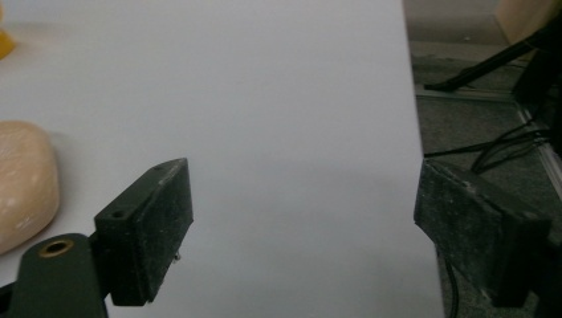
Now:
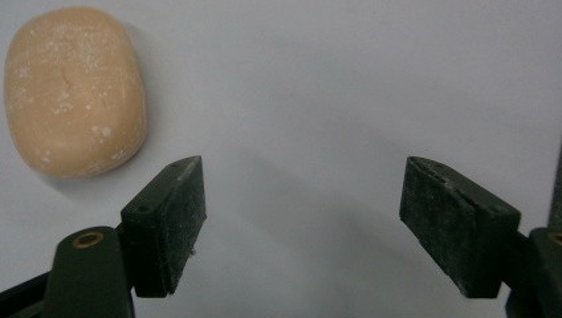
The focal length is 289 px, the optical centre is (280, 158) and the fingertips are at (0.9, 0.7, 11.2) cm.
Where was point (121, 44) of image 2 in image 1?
[36, 138]
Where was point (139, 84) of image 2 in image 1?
[52, 164]
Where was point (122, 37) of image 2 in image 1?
[39, 135]
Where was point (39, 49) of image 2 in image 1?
out of view
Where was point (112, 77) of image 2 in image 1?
[23, 160]
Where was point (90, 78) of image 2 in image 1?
[1, 163]
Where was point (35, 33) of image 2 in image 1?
out of view
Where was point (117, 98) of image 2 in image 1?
[26, 174]
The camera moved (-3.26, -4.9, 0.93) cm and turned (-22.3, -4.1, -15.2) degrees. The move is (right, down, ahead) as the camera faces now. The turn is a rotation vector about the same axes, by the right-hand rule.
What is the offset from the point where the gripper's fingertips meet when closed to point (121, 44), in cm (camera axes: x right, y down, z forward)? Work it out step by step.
Same point in image 1: (36, 138)
Lens distortion: small
Without the rotation = (36, 138) rotated by (22.3, 4.1, 15.2) degrees = (66, -49)
Disparity in y = -49 - 44 = -93 px
Pixels from centre = -49 - 158 = -207 px
Depth = (focal length × move down - pixels from centre × move ahead) / disparity = (289 × (-4.9) - (-207) × 0.93) / (-93) = (-1416.1 - (-192.51)) / (-93) = -1223.59 / (-93) = 13.2 cm
Right of the camera = (x - centre x) × depth / focal length = (121 - 280) × 13.2 / 289 = -7.3 cm
Down from the camera = (y - centre y) × depth / focal length = (44 - 158) × 13.2 / 289 = -5.2 cm
From the fingertips = (right, down, depth) - fingertips = (-7.3, -5.2, 13.2) - (0.9, 0.7, 11.2) = (-8.2, -5.9, 2.0) cm
Between the fingers? no
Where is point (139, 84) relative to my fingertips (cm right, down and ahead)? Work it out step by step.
Same point in image 1: (52, 164)
Lens distortion: small
Without the rotation = (52, 164) rotated by (22.3, 4.1, 15.2) degrees = (83, -13)
Disparity in y = -13 - 84 = -97 px
Pixels from centre = -13 - 158 = -171 px
Depth = (focal length × move down - pixels from centre × move ahead) / disparity = (289 × (-4.9) - (-171) × 0.93) / (-97) = (-1416.1 - (-159.03)) / (-97) = -1257.07 / (-97) = 13.0 cm
Right of the camera = (x - centre x) × depth / focal length = (139 - 280) × 13.0 / 289 = -6.3 cm
Down from the camera = (y - centre y) × depth / focal length = (84 - 158) × 13.0 / 289 = -3.3 cm
From the fingertips = (right, down, depth) - fingertips = (-6.3, -3.3, 13.0) - (0.9, 0.7, 11.2) = (-7.2, -4.0, 1.8) cm
Between the fingers? no
